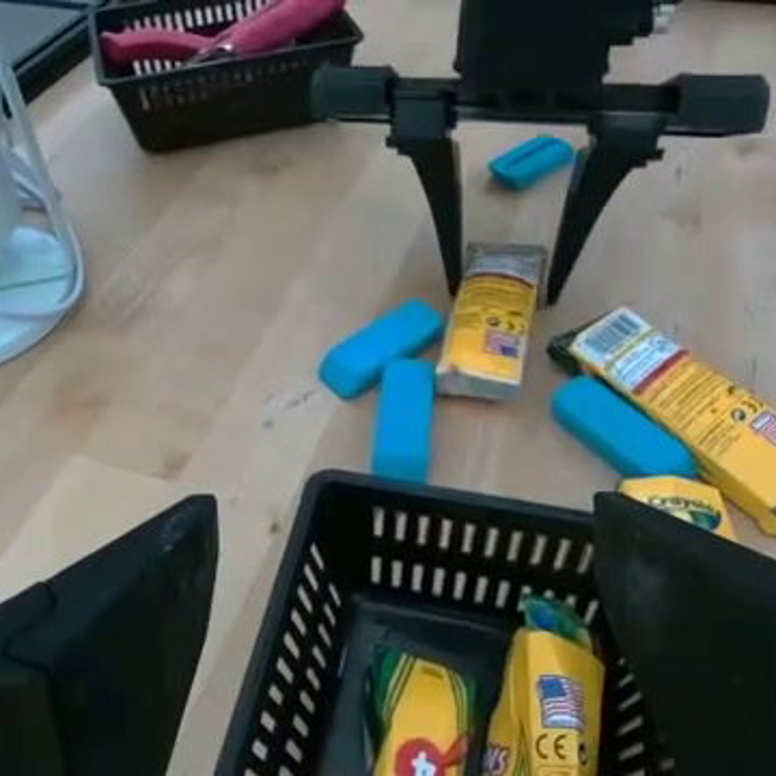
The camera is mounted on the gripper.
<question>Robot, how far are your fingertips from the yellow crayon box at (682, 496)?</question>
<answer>Approximately 17.9 centimetres</answer>
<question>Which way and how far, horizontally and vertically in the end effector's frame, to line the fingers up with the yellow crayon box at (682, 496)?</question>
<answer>Right by 11.3 centimetres and down by 6.3 centimetres</answer>
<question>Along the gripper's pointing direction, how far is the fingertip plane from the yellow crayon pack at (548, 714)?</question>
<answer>Approximately 5.0 centimetres</answer>
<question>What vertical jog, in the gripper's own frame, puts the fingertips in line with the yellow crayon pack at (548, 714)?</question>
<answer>Down by 8.9 centimetres</answer>
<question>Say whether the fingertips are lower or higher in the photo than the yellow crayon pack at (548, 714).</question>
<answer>Higher</answer>
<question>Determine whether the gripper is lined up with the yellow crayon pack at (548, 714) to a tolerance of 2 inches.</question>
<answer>No</answer>
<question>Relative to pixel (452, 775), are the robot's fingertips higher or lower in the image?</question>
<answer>Higher</answer>
